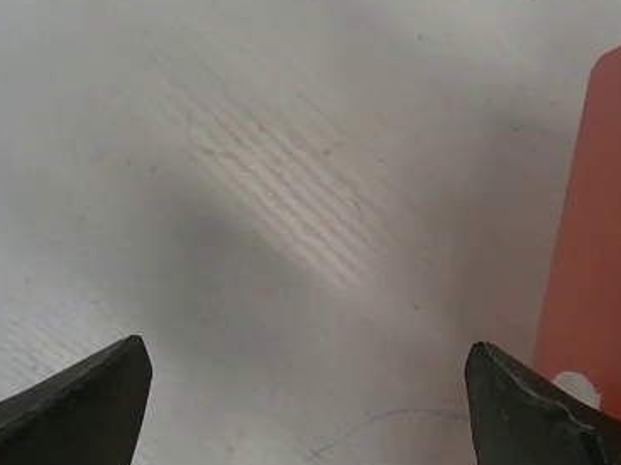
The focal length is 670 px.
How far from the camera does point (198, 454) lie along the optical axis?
243 millimetres

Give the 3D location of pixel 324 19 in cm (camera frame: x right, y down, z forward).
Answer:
(0.5, -7.6, 24.4)

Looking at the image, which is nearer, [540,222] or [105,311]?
[105,311]

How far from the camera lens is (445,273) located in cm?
25.3

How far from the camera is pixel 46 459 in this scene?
3.83 inches

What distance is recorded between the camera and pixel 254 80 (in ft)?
0.790

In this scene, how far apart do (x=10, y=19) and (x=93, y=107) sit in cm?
3.8

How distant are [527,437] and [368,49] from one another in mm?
174

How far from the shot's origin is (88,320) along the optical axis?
236 mm

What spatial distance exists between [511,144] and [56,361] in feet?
0.611

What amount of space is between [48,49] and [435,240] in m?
0.152

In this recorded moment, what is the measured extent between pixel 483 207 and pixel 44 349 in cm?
16.9

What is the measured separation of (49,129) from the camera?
23.2 cm

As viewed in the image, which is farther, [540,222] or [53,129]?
[540,222]

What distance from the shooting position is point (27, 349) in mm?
233

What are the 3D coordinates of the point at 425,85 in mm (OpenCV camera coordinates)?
(43, -54, 250)

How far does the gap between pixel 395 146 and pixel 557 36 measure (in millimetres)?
77

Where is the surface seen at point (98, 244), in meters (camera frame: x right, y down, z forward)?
(-0.074, 0.004, 0.235)

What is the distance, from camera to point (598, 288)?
0.493ft

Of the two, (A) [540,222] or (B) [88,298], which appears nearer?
(B) [88,298]

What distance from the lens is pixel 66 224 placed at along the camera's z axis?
23.4 cm
